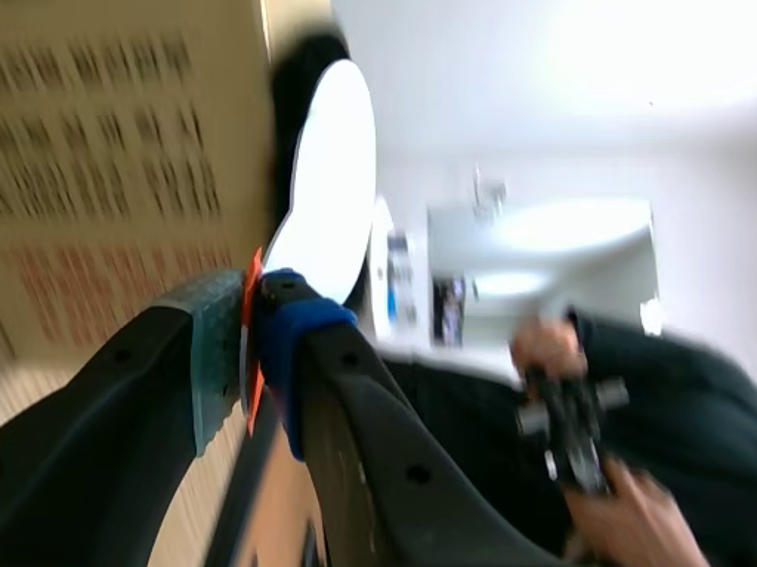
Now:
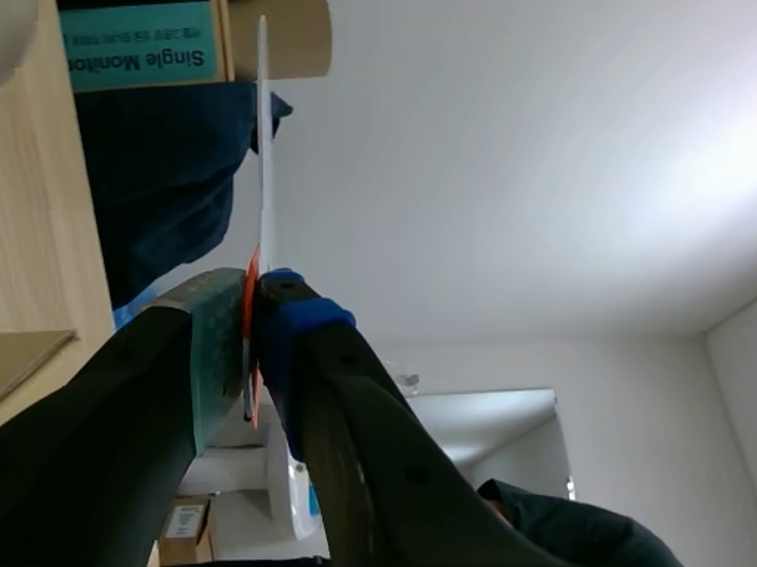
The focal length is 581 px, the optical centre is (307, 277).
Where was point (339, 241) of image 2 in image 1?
[437, 22]
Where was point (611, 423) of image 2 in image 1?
[710, 240]
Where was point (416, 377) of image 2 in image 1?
[503, 187]
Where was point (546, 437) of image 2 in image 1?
[634, 255]
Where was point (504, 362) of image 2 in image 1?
[600, 175]
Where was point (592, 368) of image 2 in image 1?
[698, 183]
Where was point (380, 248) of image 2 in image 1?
[483, 31]
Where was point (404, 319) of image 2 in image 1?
[497, 123]
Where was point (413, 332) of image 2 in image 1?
[504, 139]
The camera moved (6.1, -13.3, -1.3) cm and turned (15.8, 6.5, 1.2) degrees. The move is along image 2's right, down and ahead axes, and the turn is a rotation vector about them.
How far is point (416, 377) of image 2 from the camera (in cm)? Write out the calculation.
In image 1: (503, 187)
Lens distortion: small
Corrected for the turn = (503, 187) rotated by (-15.8, -6.5, -1.2) degrees = (431, 345)
Parallax in y = 345 - 377 = -32 px
Pixels from centre = 345 - 277 = 68 px
Depth = (focal length · move down - pixels from centre · move ahead) / parallax = (581 · (-13.3) - 68 · (-1.3)) / (-32) = (-7727.3 - (-88.4)) / (-32) = -7638.9 / (-32) = 238.7 cm
